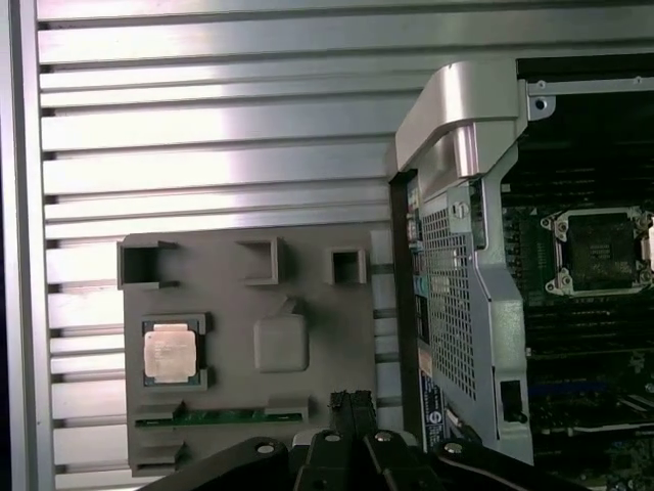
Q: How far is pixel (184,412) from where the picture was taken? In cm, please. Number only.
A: 34.7
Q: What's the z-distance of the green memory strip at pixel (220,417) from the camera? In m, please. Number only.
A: 0.337
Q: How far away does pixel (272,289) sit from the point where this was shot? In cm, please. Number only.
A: 35.6
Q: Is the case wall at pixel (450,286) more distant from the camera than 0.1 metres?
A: yes
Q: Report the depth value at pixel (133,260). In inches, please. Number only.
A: 13.1
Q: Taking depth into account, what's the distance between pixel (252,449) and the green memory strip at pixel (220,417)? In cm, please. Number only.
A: 25.8
